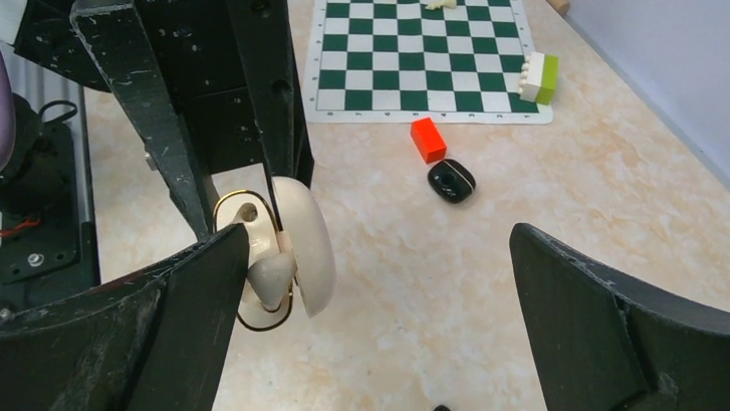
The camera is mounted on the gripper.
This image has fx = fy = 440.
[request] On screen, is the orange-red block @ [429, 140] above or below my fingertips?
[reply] above
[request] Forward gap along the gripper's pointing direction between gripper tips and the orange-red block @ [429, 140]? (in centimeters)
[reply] 28.7 cm
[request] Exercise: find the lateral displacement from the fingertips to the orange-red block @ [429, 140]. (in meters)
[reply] right 0.049 m
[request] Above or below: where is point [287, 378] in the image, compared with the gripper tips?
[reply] below
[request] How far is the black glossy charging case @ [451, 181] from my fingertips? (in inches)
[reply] 14.0 in
